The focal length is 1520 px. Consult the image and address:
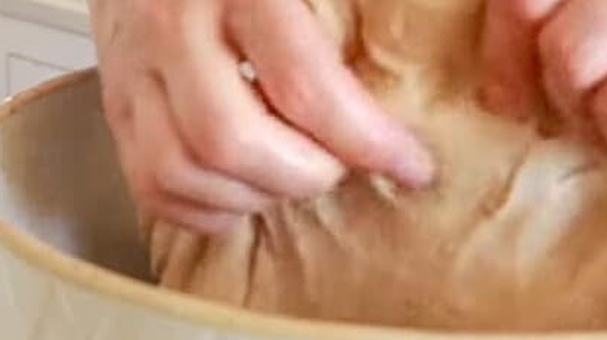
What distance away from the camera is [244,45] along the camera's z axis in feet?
1.24

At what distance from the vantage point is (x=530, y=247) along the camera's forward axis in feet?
1.36

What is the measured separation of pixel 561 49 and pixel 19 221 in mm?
194

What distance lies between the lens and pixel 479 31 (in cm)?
39

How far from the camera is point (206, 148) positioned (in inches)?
14.8

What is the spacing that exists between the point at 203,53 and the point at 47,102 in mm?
132

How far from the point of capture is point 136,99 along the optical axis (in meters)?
0.40

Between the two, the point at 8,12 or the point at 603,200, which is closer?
the point at 603,200

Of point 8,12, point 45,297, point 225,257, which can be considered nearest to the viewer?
point 45,297

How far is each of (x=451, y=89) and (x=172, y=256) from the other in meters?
0.11

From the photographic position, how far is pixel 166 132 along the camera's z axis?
1.27ft

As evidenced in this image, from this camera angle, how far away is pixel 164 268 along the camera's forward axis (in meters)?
0.46

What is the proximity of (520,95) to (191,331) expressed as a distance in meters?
0.11

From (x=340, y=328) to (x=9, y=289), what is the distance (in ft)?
0.31

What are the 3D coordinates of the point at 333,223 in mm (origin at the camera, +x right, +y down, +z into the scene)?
(8, 15, 426)

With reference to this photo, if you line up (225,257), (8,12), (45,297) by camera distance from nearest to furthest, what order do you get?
(45,297), (225,257), (8,12)

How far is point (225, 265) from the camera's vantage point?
1.43ft

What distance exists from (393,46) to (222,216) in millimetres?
66

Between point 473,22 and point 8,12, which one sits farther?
point 8,12

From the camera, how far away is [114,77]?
1.37 ft

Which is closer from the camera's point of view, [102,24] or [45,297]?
[45,297]

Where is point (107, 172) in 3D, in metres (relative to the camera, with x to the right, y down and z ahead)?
(-0.07, 0.00, 0.52)

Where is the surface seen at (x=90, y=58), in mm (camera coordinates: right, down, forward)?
(-199, -104, 1423)
